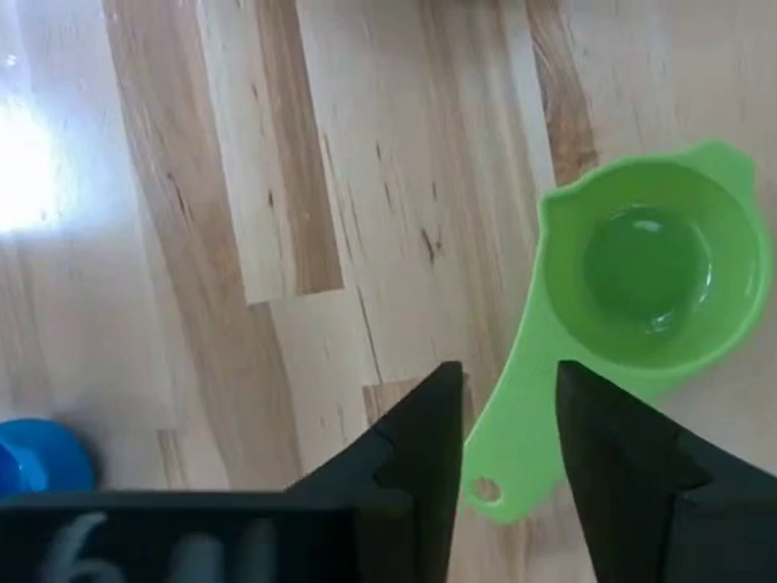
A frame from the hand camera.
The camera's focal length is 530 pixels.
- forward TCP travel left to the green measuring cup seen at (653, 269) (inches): 3.2
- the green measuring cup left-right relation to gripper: right
